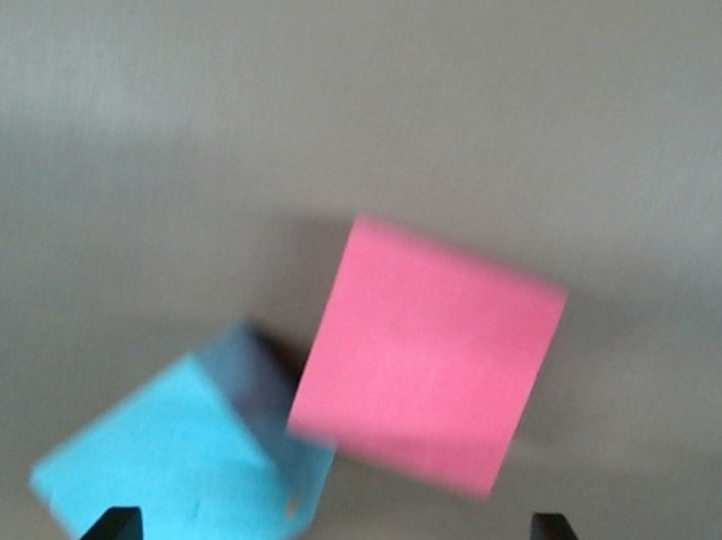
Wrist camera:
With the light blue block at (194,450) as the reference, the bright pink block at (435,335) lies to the right in the picture.
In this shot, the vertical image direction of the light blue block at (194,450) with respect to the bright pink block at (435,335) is down.
